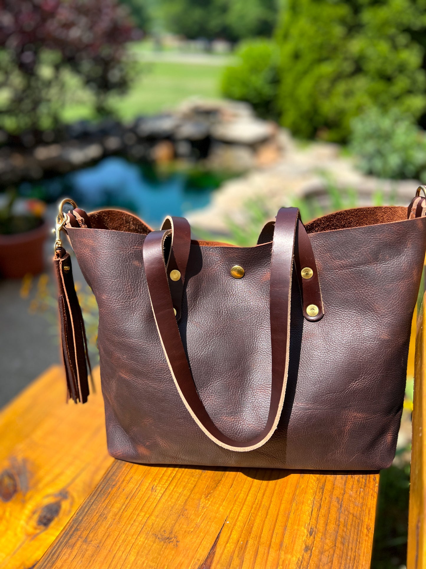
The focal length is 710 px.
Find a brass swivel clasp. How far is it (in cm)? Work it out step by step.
Location: (61, 221)
Opposite edges: (54, 249), (67, 197)
Size in pixels = √((67 − 54)² + (249 − 197)²) = 54 px
True size ≈ 5.7 cm
Distance from the camera = focal length × true size / size in pixels = 710 × 5.7 / 54 = 74.9 cm
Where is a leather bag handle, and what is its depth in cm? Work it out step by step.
Location: (277, 327)
Opposite edges: (219, 445), (282, 208)
Size in pixels = √((282 − 219)² + (445 − 208)²) = 245 px
True size ≈ 24.2 cm
Distance from the camera = focal length × true size / size in pixels = 710 × 24.2 / 245 = 70.1 cm
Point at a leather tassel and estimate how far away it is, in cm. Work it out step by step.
Location: (71, 331)
Opposite edges: (61, 247), (80, 402)
Size in pixels = √((80 − 61)² + (402 − 247)²) = 156 px
True size ≈ 17.6 cm
Distance from the camera = focal length × true size / size in pixels = 710 × 17.6 / 156 = 80.1 cm
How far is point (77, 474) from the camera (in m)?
0.95
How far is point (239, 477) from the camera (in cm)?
76.3
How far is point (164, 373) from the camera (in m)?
0.73
